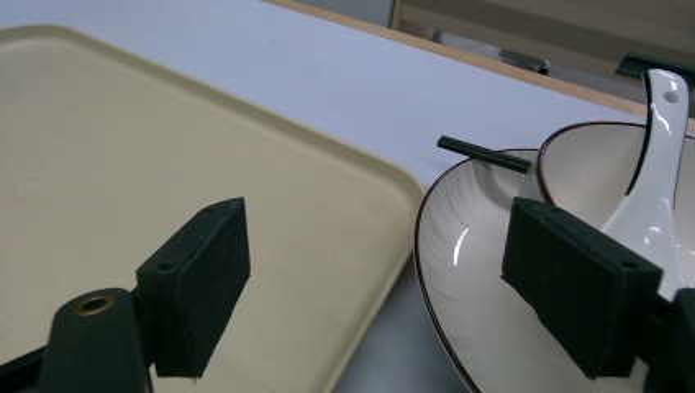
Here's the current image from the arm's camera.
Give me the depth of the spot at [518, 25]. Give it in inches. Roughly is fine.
46 inches

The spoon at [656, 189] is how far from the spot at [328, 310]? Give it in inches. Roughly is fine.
6 inches

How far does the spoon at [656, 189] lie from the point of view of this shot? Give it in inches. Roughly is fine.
6 inches

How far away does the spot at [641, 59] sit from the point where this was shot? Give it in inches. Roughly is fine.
41 inches

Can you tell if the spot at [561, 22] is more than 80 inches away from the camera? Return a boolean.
false

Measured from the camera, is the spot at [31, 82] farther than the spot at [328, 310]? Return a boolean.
true

